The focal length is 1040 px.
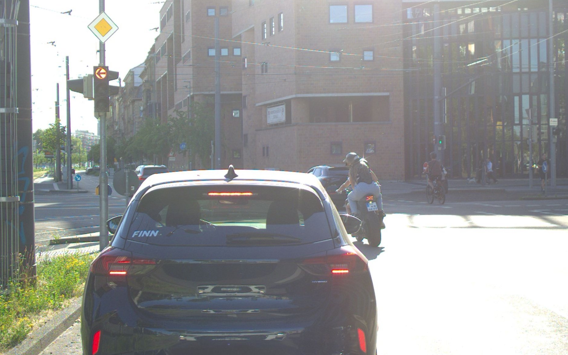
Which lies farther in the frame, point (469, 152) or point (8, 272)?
point (469, 152)

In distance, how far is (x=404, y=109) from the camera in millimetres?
74671

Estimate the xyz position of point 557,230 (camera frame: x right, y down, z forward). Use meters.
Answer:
(6.22, 1.20, 23.81)

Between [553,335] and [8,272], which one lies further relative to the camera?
[8,272]

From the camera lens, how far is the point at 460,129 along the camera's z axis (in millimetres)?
73401

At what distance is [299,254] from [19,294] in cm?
505

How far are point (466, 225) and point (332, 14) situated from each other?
5104cm

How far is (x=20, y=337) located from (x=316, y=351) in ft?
12.1

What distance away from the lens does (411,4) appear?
74.6 meters

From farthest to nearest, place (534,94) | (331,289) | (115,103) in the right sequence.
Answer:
(534,94) → (115,103) → (331,289)

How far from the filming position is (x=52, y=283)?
484 inches

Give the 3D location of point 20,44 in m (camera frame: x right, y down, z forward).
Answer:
(-2.71, -1.36, 10.75)

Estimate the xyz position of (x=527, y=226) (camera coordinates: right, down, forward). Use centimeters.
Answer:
(587, 117, 2525)

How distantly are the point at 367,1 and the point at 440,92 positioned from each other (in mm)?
8317

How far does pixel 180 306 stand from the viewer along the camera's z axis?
5496 mm

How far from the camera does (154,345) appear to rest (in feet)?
18.2

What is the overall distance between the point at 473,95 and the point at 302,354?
6912cm

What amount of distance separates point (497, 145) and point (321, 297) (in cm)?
6853

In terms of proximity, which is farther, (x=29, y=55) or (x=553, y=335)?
(x=29, y=55)

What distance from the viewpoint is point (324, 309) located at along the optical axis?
18.1 ft

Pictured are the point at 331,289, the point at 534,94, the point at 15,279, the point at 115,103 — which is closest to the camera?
the point at 331,289

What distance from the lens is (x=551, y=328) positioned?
9.62 meters

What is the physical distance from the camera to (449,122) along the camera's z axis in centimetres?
6673
